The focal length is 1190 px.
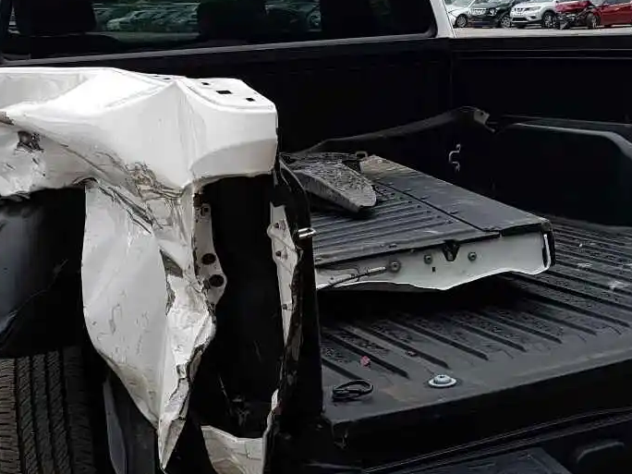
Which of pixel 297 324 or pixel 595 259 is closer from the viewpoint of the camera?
pixel 297 324

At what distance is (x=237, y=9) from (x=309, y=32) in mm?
303

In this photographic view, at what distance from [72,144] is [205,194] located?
36 cm

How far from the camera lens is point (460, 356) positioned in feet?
9.35

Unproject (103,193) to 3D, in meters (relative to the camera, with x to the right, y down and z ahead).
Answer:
(-0.44, -0.09, 2.52)

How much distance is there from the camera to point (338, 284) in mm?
3170

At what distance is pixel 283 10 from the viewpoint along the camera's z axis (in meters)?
4.68

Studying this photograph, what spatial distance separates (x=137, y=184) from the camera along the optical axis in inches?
92.0

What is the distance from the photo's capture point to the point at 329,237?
11.3 feet

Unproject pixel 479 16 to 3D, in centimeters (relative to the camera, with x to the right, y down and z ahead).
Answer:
(687, -931, 4960)

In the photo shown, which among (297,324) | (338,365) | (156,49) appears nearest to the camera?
(297,324)

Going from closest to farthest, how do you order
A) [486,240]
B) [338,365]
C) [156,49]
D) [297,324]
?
[297,324] → [338,365] → [486,240] → [156,49]

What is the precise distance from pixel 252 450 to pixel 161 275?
385 millimetres

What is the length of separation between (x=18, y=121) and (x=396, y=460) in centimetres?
110

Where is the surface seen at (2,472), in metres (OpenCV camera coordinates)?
(-0.76, 0.57, 3.00)

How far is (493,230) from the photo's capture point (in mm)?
3366

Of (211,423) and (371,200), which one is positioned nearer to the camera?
(211,423)

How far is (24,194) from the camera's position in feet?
8.97

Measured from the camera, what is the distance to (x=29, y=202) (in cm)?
273

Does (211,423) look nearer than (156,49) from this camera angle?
Yes

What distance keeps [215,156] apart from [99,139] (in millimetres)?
322

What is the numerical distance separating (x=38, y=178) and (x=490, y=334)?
3.86ft

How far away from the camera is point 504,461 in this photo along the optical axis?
2.52 metres
